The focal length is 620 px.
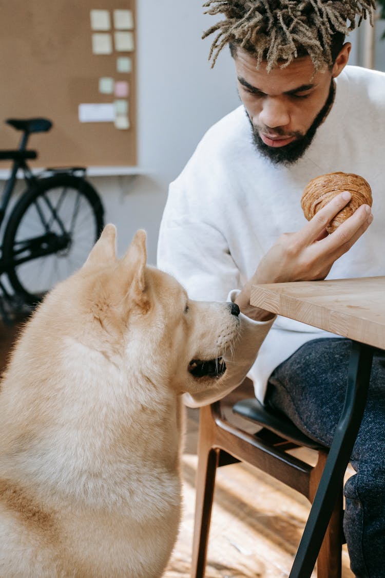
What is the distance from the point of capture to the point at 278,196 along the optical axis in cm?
137

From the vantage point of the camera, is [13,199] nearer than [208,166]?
No

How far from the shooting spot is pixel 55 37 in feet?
12.6

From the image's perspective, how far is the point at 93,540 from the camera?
93 cm

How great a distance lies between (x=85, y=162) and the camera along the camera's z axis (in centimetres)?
411

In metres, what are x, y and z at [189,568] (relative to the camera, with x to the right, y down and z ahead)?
(-0.01, 0.74, 1.64)

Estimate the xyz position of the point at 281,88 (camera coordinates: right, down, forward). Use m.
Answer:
(0.17, -0.39, 1.20)

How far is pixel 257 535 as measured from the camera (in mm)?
1771

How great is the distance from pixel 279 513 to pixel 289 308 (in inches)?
49.7

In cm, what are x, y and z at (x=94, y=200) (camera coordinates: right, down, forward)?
(-64, -58, 407)

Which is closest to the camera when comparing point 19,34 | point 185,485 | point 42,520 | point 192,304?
point 42,520

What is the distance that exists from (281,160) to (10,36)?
3.00 m

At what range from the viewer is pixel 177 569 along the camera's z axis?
163 centimetres

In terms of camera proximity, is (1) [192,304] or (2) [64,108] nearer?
(1) [192,304]

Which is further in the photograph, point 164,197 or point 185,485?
point 164,197

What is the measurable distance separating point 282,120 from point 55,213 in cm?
289

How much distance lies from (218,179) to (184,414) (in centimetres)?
53

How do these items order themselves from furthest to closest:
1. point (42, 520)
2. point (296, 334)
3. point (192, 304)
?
1. point (296, 334)
2. point (192, 304)
3. point (42, 520)

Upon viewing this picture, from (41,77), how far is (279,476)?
3326 millimetres

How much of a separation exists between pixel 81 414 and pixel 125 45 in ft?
11.9

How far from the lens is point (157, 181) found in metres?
4.38

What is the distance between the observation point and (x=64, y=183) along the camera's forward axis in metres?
3.90

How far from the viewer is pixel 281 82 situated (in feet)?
3.90
